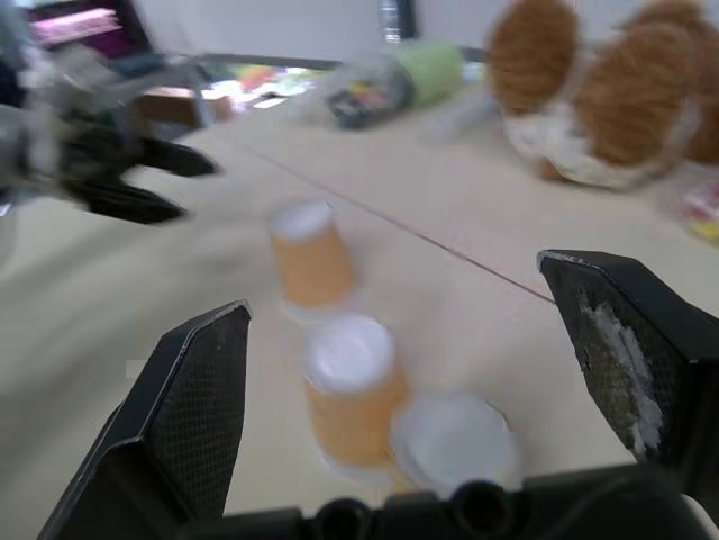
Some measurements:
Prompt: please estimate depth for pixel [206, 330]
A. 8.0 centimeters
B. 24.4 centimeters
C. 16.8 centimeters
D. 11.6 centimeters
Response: A. 8.0 centimeters

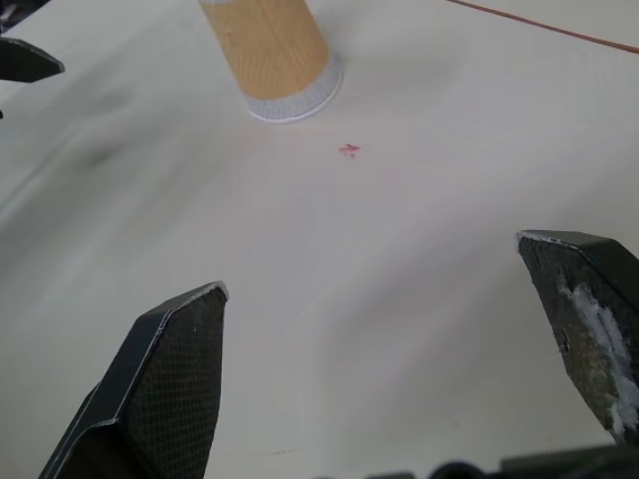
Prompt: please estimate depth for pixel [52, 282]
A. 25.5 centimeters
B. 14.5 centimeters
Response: A. 25.5 centimeters

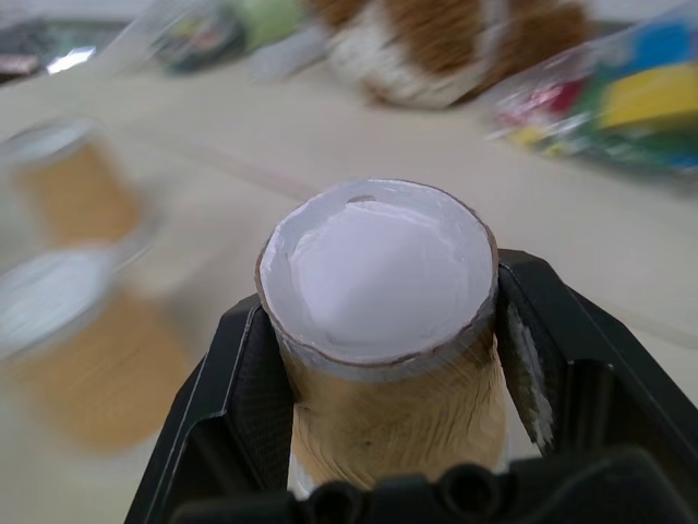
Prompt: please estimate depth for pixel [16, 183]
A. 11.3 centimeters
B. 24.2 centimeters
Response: B. 24.2 centimeters

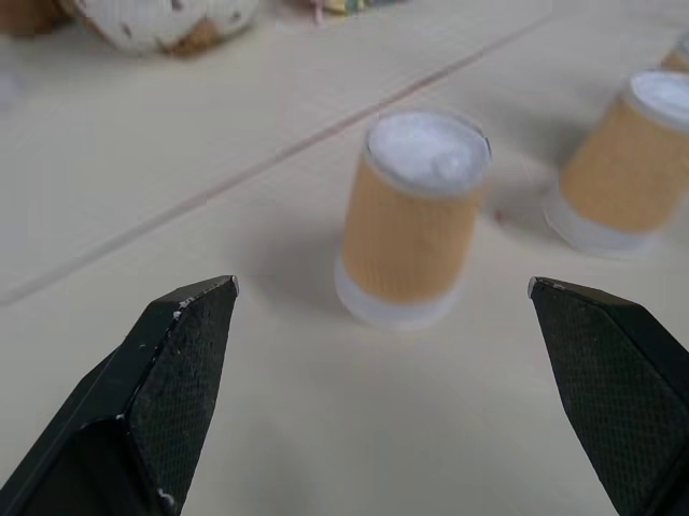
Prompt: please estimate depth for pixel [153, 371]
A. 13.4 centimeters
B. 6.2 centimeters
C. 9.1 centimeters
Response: B. 6.2 centimeters

